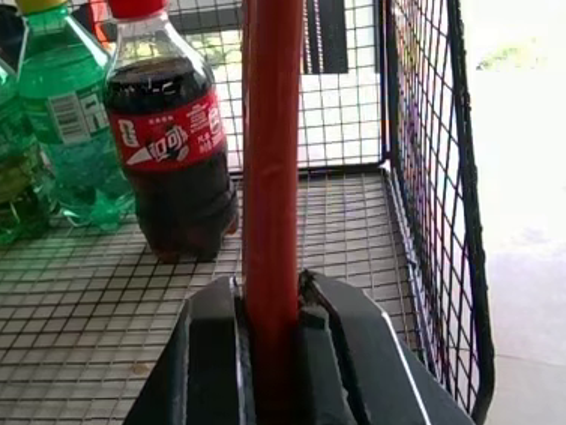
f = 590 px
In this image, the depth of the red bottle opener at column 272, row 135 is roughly 76 mm.
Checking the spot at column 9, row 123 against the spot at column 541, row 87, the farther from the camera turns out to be the spot at column 541, row 87.
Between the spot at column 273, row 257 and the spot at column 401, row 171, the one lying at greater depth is the spot at column 401, row 171.
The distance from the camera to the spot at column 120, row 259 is 357 mm.
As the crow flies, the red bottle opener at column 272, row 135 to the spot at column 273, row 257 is 16 mm.
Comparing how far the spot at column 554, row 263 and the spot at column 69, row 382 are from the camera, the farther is the spot at column 554, row 263.
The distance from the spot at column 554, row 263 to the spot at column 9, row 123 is 318 mm.
